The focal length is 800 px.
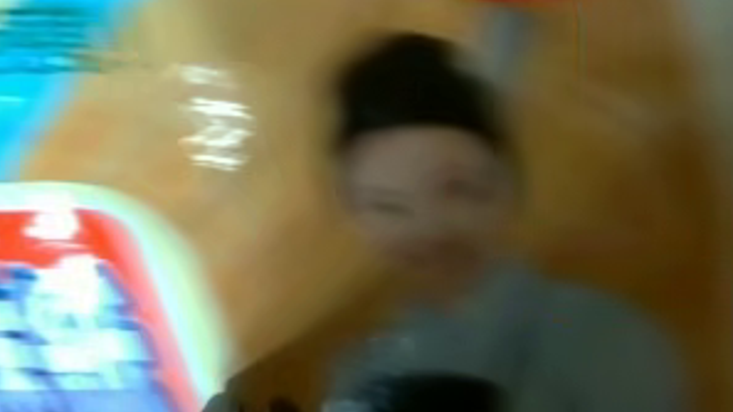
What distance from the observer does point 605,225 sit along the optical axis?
97mm

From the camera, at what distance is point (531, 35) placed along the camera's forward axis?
9.1 cm

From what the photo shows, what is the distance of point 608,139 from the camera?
9.3cm

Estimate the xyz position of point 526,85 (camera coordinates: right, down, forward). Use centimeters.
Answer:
(1.8, -1.4, 9.4)

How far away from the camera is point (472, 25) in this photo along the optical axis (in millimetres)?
93

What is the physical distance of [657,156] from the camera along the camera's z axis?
92 millimetres

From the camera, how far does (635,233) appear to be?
9.7cm

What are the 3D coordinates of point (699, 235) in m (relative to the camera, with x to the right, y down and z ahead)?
(0.036, 0.003, 0.095)

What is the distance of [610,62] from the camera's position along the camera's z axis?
0.295ft

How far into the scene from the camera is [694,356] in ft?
0.332

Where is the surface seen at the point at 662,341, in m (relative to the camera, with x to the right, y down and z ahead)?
(0.034, 0.016, 0.102)

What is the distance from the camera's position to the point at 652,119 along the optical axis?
0.299 feet
